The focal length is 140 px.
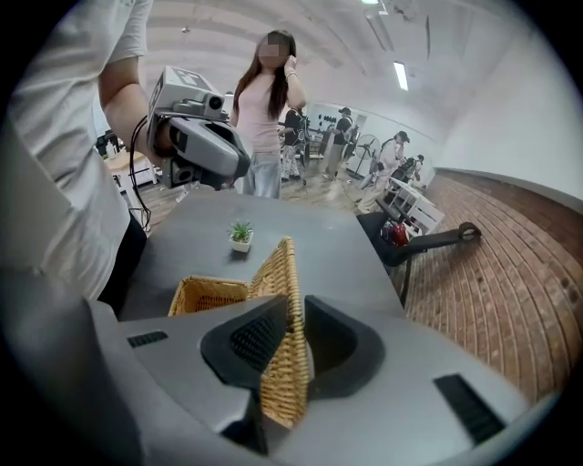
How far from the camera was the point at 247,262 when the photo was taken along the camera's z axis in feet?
1.153

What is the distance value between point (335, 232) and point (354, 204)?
240.9cm

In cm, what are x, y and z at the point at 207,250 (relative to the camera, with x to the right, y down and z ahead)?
(-24.9, 6.0, 34.5)

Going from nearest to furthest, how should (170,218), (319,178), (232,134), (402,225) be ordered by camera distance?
(232,134) → (170,218) → (402,225) → (319,178)

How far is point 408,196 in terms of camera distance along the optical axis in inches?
119.53

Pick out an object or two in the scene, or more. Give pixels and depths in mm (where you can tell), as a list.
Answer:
- box [196,289]: 221 mm
- small potted plant [240,234]: 343 mm
- wicker lid [278,274]

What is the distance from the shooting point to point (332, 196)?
2.701 m

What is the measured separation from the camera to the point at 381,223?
1.015 m

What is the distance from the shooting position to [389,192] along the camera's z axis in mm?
2793

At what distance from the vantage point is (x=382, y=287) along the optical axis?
0.376m

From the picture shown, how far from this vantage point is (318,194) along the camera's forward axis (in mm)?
2598

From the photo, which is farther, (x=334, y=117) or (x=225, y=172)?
(x=334, y=117)

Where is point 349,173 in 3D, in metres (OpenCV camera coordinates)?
(1.891, -1.982, 4.464)

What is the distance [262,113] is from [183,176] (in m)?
0.732

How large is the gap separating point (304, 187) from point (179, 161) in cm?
268.0

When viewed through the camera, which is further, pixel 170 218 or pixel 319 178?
pixel 319 178

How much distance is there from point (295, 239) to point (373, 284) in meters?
0.291

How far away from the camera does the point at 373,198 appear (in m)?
2.271
